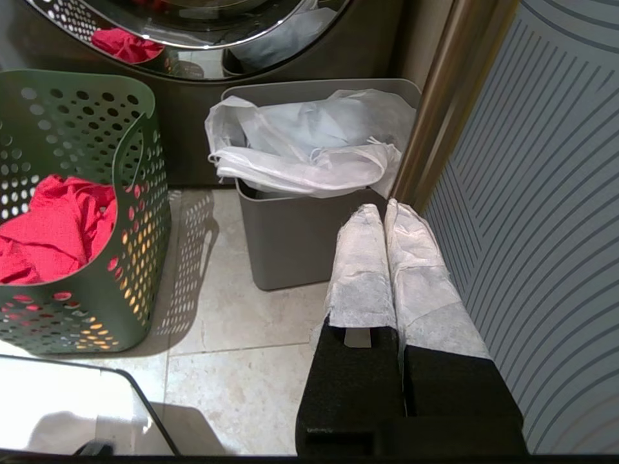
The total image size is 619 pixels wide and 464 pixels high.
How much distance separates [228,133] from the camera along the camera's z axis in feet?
2.085

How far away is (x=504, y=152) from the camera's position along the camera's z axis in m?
0.344

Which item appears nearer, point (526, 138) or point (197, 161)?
point (526, 138)

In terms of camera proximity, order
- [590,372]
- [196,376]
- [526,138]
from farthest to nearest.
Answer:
[196,376] > [526,138] > [590,372]

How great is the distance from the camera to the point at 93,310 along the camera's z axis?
57.5 cm

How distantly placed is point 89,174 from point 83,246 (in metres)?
0.262

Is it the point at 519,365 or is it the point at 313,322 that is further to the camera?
the point at 313,322

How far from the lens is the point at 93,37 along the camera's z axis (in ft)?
2.168

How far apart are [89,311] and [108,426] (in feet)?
0.554

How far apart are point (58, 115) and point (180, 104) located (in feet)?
0.641

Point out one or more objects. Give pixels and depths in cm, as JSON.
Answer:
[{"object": "basket", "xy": [63, 109], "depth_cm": 73.7}, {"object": "striped panel", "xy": [611, 226], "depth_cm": 23.7}]

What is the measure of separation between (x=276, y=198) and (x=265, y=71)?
0.265m

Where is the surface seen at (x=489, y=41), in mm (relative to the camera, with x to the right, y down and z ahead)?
(126, -135, 281)

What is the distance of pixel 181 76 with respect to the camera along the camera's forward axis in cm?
71.8

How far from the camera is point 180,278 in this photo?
83.2 centimetres

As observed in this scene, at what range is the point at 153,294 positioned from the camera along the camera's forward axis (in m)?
0.751

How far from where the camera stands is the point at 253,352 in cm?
75.6

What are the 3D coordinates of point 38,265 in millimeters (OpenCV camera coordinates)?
(-384, 47, 624)
